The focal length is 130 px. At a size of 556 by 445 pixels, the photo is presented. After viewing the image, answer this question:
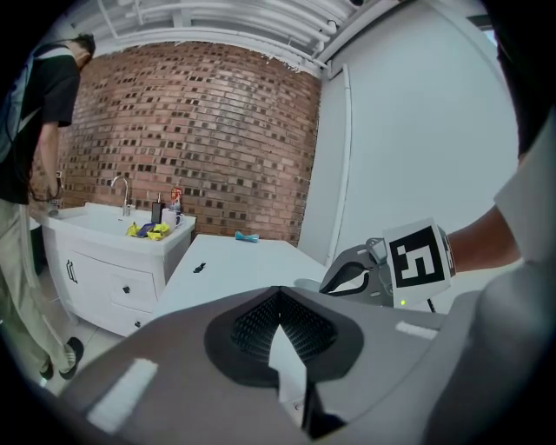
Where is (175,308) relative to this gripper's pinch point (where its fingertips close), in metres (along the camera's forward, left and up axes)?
(0.086, 0.214, -0.124)

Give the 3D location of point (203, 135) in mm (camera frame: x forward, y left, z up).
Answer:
(740, 511, 599)

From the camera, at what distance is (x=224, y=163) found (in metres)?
0.83

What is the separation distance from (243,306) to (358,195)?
2.540 ft

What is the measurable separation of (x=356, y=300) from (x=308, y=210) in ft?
3.09

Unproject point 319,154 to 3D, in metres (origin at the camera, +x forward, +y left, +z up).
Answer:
(1.001, -0.348, 0.565)

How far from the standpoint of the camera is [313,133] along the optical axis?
40.57 inches

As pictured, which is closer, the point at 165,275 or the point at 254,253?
the point at 165,275

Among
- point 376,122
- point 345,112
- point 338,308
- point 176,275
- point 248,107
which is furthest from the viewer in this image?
point 248,107

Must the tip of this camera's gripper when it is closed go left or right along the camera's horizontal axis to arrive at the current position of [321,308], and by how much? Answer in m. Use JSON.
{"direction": "right", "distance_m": 0.017}

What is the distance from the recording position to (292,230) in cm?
110.1

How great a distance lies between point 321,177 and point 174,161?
1.07 metres

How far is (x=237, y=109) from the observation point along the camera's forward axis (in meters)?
0.78

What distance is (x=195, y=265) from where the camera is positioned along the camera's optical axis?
1.254ft

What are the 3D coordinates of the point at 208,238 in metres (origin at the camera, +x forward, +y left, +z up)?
(0.674, 0.385, -0.094)

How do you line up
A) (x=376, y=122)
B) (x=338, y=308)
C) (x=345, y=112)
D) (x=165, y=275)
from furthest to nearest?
(x=345, y=112) > (x=376, y=122) > (x=165, y=275) > (x=338, y=308)

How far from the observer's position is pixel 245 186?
90.7 cm

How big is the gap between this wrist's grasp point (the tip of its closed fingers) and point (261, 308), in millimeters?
40

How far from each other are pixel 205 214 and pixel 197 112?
0.75 m

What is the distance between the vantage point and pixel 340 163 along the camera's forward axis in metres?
0.78

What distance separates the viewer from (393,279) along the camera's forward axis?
0.339 feet

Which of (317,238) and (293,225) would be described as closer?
(317,238)

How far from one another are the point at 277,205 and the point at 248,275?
688mm

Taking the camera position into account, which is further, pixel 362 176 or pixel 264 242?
pixel 264 242

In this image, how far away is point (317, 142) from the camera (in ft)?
3.38

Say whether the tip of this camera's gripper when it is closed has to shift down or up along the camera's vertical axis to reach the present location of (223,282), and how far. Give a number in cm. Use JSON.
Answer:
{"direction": "down", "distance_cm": 11.9}

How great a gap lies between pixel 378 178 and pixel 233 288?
773mm
